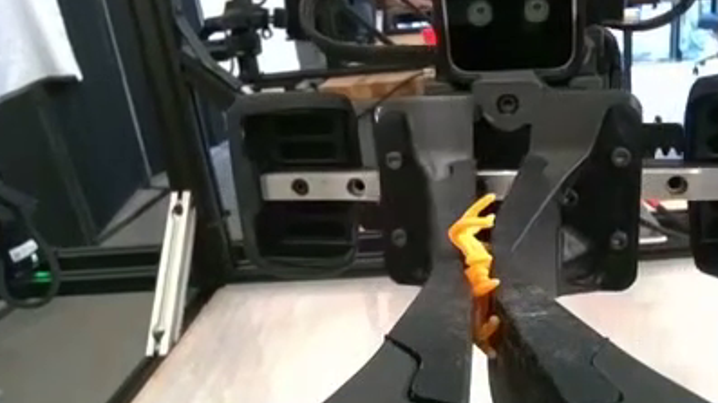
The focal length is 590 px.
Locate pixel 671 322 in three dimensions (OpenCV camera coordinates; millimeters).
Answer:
(245, 95, 435)

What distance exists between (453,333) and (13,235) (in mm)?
714

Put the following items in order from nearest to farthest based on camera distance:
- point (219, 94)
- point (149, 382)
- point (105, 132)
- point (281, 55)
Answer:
1. point (149, 382)
2. point (219, 94)
3. point (281, 55)
4. point (105, 132)

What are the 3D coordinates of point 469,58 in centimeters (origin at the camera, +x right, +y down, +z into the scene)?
(3.7, -4.8, 19.4)

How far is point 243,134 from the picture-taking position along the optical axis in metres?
0.202

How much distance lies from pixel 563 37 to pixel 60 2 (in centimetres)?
323.1

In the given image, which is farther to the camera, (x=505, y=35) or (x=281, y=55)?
(x=281, y=55)

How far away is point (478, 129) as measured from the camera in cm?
18.5

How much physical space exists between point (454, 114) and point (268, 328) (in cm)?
40.5

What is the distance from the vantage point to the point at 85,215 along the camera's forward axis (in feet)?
9.730

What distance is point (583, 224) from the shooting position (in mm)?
163

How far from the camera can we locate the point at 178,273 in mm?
553

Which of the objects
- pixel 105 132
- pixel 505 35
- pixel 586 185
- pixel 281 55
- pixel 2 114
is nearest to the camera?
pixel 586 185

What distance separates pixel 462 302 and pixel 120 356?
51.3 cm

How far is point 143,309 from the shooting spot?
612 millimetres

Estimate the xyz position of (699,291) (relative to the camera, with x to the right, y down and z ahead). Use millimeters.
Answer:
(288, 77, 466)

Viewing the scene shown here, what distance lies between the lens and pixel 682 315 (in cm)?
44.2

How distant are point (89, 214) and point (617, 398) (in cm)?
323.8

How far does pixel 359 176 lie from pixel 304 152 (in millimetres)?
24

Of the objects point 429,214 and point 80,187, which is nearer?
point 429,214

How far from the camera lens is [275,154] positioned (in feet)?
0.689

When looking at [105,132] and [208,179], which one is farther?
[105,132]

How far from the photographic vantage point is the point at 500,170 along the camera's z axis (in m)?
0.183
